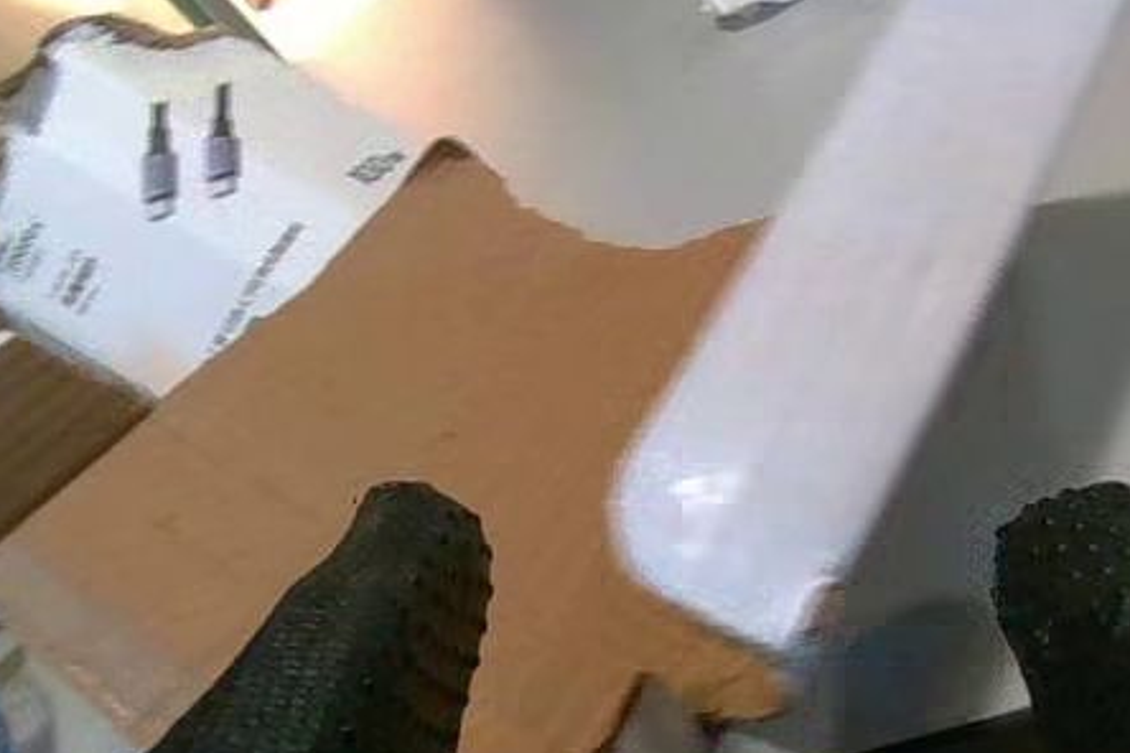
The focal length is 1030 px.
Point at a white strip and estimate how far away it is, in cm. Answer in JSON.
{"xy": [769, 456], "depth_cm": 9.3}
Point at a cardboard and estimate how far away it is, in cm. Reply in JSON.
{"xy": [482, 354], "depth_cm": 18.5}
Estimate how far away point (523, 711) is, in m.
0.129
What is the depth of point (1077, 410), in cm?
12.8
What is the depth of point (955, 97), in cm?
10.7
